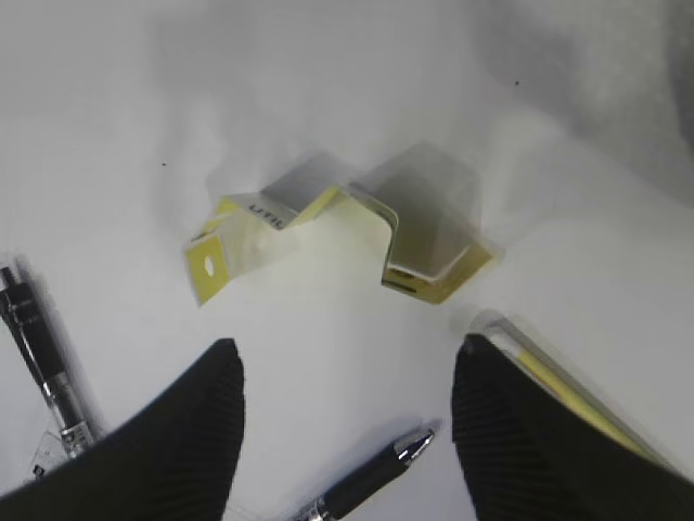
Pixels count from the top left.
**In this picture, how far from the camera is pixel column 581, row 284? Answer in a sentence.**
The camera is separated from pixel column 581, row 284 by 20.1 centimetres.

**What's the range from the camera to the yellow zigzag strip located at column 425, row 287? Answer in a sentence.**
Seen from the camera, the yellow zigzag strip located at column 425, row 287 lies at a depth of 19.3 centimetres.

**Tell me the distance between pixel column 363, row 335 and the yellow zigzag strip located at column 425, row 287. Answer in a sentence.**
From pixel column 363, row 335 to the yellow zigzag strip located at column 425, row 287 it is 4.1 centimetres.

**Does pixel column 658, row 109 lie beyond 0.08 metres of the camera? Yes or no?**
Yes.

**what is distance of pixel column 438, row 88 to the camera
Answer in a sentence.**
From the lens, pixel column 438, row 88 is about 19.8 centimetres away.

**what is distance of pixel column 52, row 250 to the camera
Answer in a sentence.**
The camera sees pixel column 52, row 250 at a depth of 23.7 centimetres.

